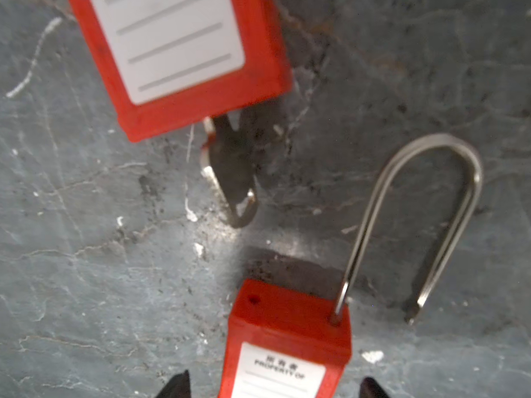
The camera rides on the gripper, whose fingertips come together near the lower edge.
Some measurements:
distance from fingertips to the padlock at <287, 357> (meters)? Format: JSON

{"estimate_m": 0.013}

